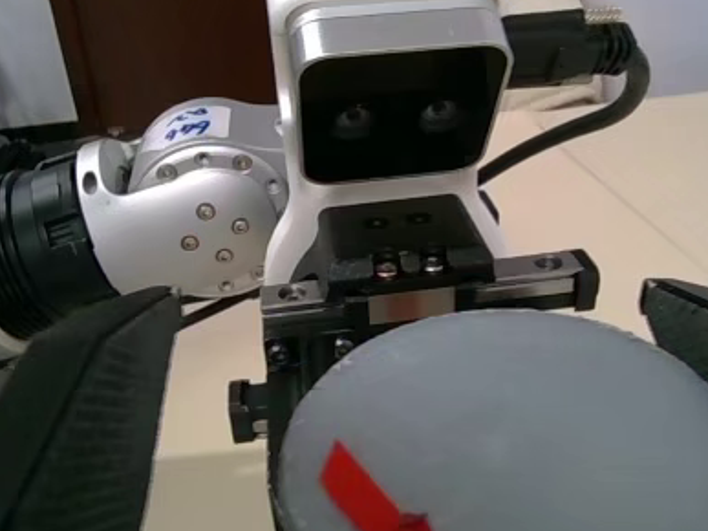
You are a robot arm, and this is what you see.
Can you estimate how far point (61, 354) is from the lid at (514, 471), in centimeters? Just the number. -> 4.7
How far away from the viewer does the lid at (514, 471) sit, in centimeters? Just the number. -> 7.1
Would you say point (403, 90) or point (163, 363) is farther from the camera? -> point (403, 90)
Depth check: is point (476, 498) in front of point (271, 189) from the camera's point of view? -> Yes.
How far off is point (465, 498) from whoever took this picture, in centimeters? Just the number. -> 6.9
